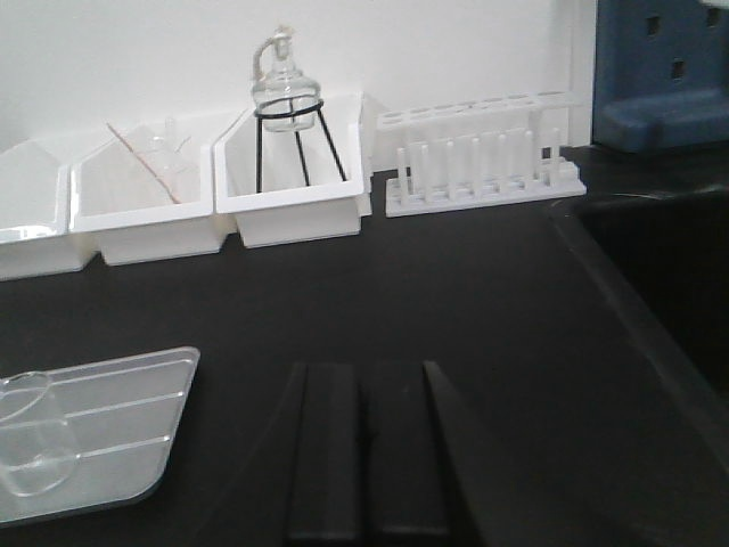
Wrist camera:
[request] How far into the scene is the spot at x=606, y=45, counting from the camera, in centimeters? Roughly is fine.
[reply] 69
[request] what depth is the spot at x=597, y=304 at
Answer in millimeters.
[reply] 435
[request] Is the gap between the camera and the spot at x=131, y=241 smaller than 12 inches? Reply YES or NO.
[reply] NO
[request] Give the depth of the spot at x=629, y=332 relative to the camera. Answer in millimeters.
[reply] 400
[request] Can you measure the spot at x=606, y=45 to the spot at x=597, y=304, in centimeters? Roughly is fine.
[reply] 41
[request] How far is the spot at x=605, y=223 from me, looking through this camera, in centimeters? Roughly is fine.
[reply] 59
